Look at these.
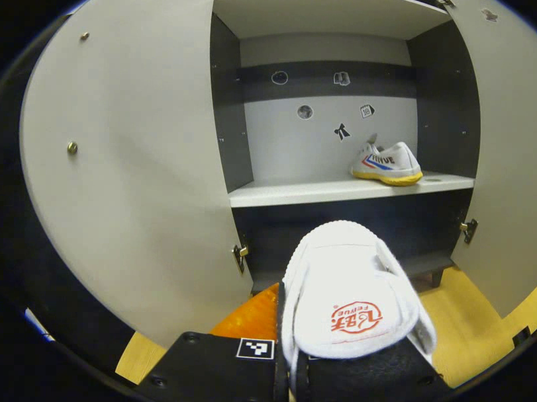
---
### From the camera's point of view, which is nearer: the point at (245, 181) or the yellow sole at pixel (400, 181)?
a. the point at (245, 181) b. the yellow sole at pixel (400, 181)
b

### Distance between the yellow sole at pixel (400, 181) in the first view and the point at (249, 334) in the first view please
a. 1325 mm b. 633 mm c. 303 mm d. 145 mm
c

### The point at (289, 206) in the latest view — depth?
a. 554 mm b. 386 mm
a

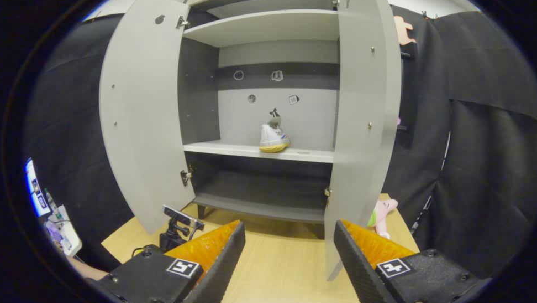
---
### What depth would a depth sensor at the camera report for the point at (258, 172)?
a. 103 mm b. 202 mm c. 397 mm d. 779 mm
d

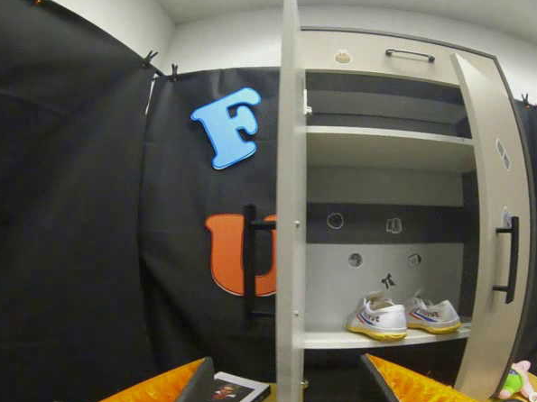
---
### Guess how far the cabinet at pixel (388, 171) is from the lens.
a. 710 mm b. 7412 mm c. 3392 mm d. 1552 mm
a

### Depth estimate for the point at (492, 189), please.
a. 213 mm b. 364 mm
b

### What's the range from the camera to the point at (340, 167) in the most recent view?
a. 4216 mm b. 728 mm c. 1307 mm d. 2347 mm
b

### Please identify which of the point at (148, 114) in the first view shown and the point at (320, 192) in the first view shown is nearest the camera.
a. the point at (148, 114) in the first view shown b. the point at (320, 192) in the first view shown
a

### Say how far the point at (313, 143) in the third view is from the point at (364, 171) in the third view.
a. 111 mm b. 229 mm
b

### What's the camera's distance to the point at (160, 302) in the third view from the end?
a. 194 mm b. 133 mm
b

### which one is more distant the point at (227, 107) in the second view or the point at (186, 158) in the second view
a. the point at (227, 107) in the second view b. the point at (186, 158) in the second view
a

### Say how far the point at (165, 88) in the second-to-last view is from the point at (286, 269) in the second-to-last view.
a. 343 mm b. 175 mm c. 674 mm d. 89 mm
c

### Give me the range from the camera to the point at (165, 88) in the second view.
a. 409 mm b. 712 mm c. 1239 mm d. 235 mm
a

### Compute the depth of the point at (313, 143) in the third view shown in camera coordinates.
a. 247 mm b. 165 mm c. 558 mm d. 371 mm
c

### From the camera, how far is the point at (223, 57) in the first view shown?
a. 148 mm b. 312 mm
b

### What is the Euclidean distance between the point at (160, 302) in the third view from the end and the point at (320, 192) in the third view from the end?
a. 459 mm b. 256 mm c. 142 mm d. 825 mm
b

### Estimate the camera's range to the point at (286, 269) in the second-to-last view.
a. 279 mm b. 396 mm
b

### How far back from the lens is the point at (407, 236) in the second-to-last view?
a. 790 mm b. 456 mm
b

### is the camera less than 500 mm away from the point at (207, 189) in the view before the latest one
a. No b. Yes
a

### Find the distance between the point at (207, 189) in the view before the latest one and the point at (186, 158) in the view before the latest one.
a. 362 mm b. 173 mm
b

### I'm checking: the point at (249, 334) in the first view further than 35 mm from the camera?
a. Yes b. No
a

